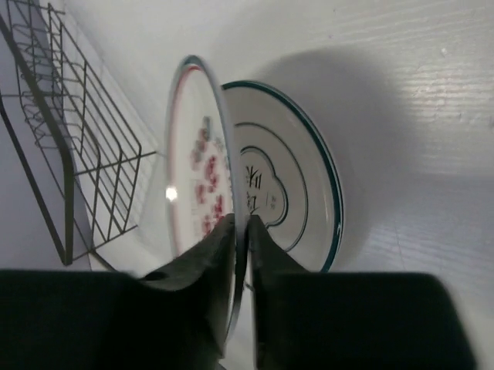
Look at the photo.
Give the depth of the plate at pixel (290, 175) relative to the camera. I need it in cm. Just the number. 23.4
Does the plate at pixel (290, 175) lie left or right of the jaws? right
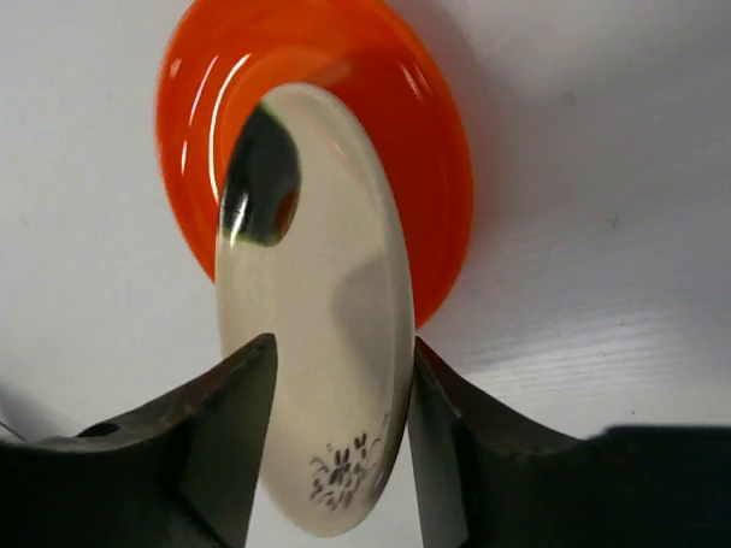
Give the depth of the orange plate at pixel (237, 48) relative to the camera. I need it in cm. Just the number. 18.0
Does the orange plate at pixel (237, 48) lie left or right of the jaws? left
